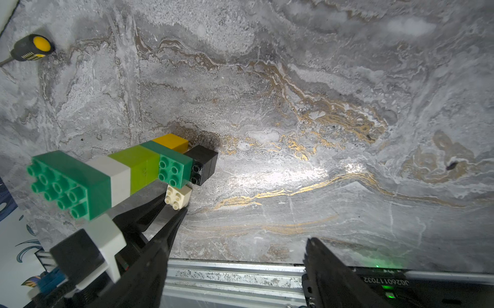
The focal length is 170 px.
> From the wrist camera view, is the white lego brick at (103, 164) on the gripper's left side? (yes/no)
yes
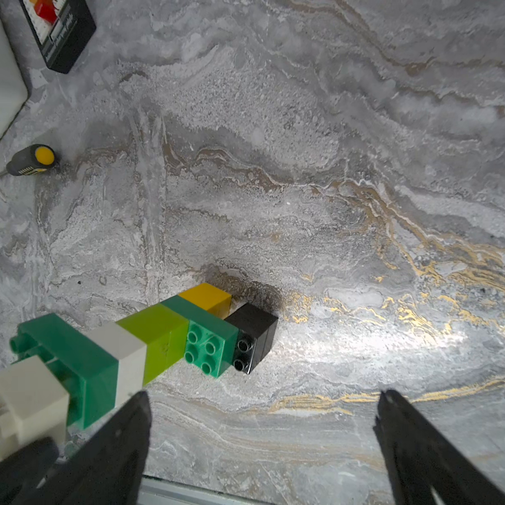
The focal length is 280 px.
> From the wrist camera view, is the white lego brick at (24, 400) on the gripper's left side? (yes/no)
yes
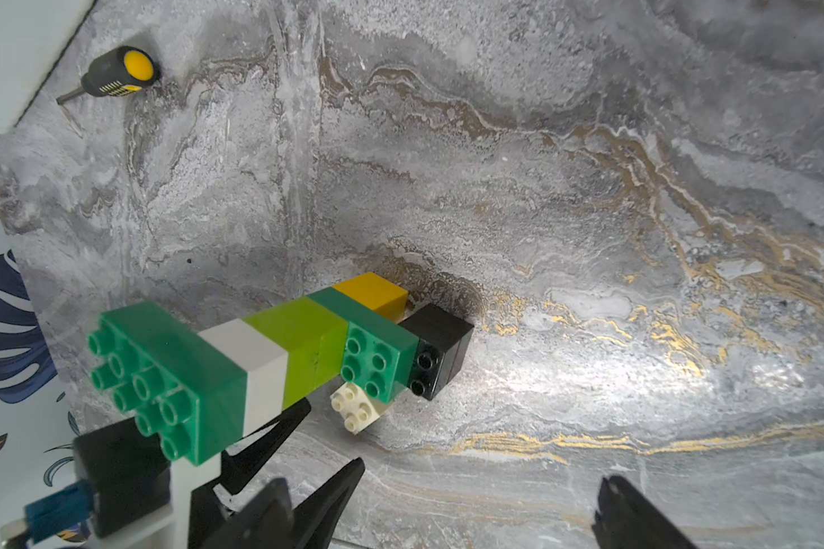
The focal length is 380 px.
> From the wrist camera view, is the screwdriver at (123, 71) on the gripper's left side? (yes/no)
yes
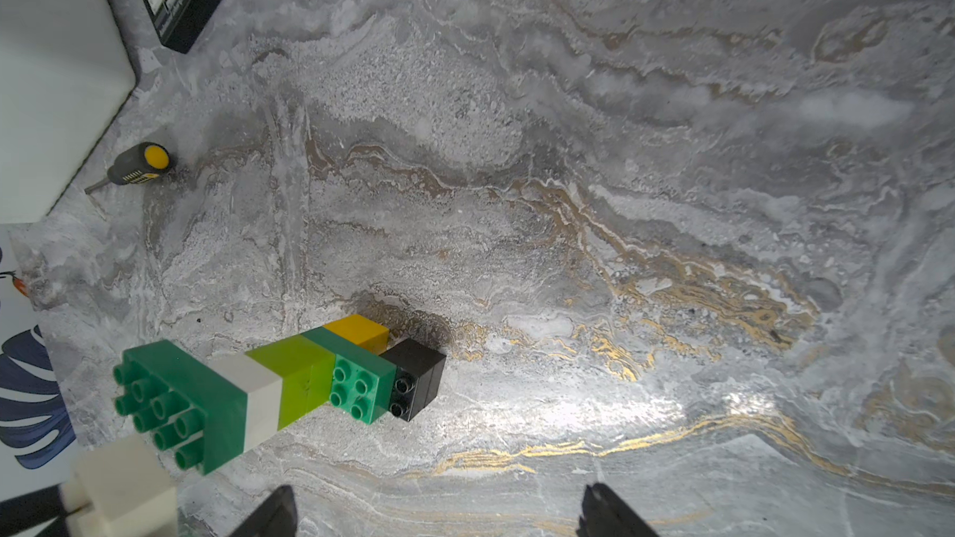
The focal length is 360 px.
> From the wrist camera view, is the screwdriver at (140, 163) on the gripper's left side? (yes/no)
yes
